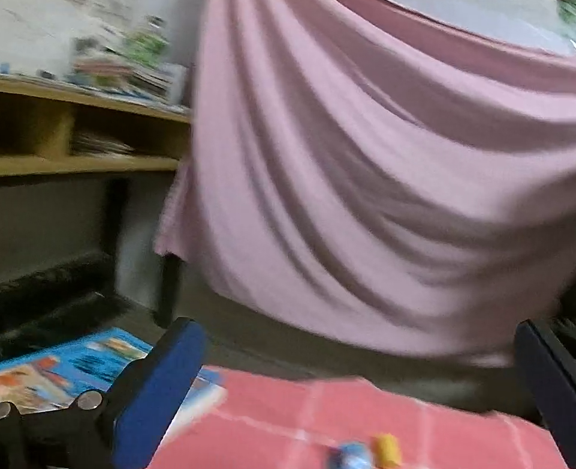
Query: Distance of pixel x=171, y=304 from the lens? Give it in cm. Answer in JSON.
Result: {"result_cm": 122.7}
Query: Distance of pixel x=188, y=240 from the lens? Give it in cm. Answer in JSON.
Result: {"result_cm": 106.9}
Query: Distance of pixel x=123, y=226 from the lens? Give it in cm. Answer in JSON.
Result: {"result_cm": 127.6}
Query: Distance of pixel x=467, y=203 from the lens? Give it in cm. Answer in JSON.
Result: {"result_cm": 88.6}
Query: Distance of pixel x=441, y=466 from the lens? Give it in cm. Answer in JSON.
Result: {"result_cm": 24.4}
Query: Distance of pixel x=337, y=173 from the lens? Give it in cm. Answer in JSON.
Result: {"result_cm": 95.9}
